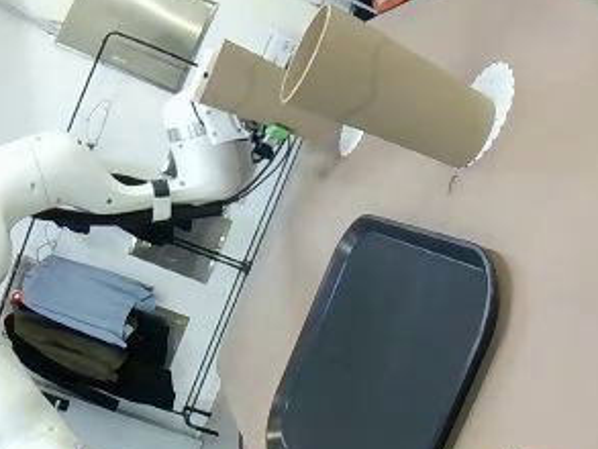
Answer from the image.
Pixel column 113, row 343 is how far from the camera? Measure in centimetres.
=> 396.4
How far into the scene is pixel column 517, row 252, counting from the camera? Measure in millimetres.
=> 470
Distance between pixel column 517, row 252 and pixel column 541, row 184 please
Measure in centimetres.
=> 4.8
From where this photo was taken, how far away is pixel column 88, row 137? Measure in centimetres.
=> 412.5
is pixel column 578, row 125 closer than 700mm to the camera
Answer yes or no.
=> Yes.
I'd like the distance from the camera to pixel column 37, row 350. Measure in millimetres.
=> 3842
